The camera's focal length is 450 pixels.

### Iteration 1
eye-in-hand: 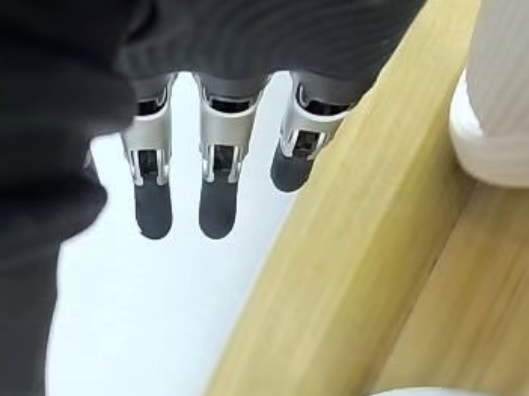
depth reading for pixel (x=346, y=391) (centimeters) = 14.0
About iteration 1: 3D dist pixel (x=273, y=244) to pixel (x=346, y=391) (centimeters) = 5.0

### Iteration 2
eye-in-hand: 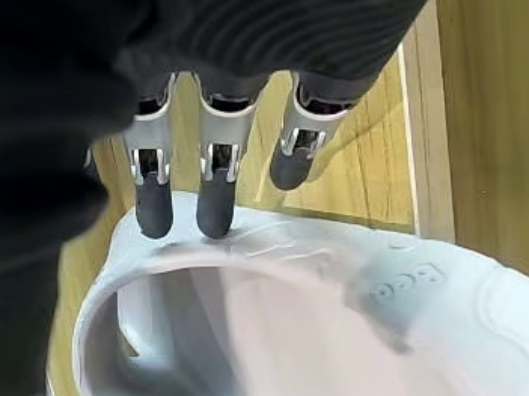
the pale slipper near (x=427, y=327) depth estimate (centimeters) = 10.2
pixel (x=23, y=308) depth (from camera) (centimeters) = 4.9
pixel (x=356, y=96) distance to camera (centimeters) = 10.4
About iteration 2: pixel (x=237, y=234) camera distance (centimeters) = 13.3
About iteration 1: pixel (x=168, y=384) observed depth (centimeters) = 15.3
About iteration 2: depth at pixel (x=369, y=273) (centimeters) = 10.8
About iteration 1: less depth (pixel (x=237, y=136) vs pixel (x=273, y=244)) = pixel (x=237, y=136)
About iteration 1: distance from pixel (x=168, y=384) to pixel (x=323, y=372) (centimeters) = 5.6
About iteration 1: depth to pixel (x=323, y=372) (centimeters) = 13.7
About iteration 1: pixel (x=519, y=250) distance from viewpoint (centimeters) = 14.0
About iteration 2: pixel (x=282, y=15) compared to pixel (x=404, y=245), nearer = pixel (x=282, y=15)
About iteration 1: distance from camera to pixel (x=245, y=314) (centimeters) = 14.1
